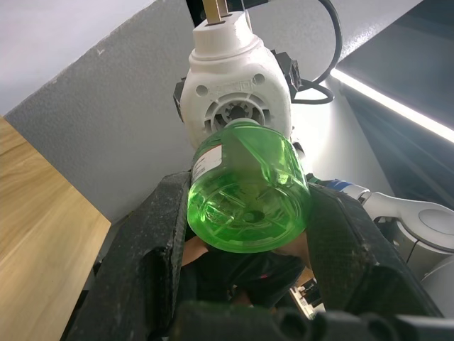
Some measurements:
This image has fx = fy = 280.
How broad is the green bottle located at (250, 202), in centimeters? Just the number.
3.7
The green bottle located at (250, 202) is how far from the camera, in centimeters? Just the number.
9.0
